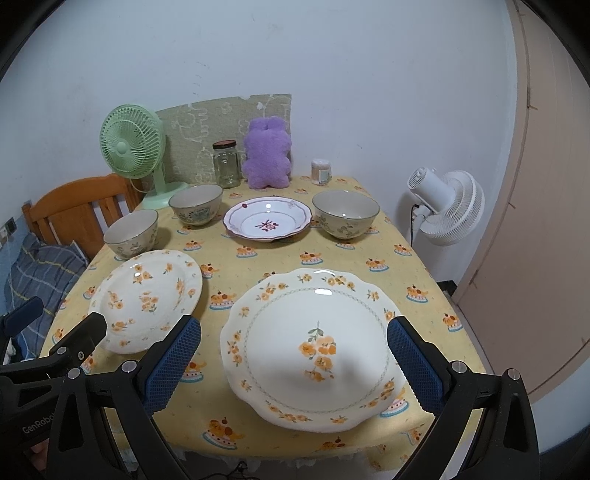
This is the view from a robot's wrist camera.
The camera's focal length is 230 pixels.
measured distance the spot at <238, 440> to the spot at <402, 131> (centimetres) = 90.2
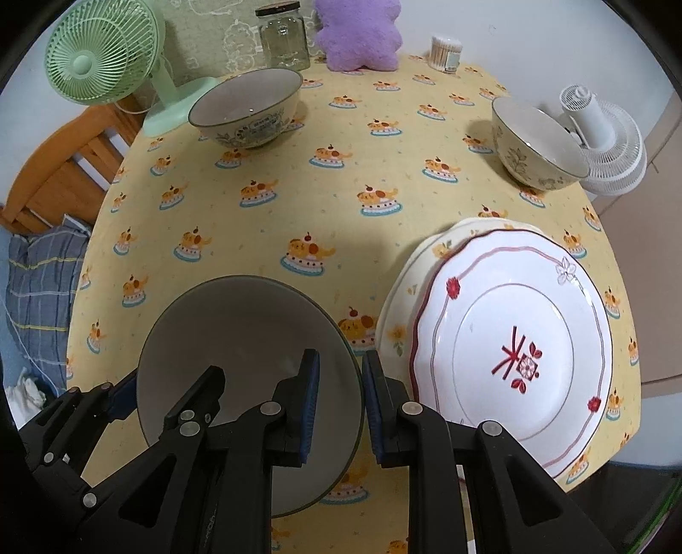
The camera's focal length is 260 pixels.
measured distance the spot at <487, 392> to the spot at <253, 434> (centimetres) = 14.8
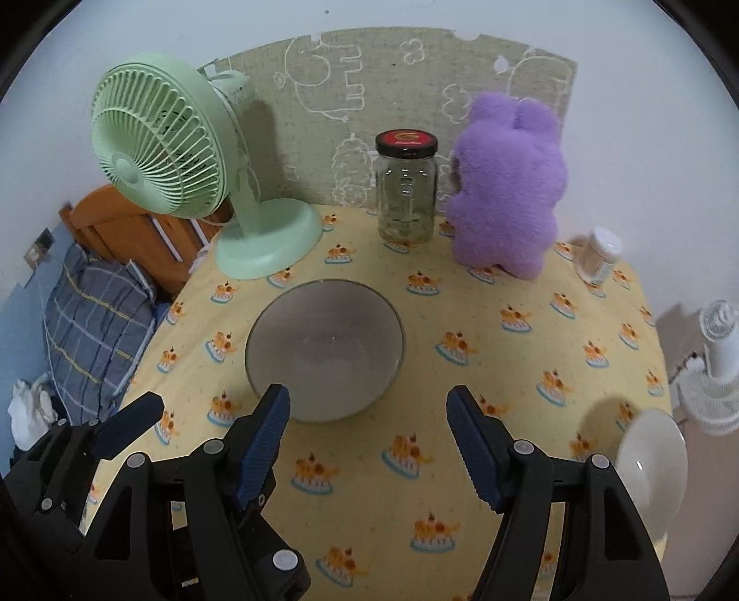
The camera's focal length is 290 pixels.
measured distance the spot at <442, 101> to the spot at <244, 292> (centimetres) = 35.3
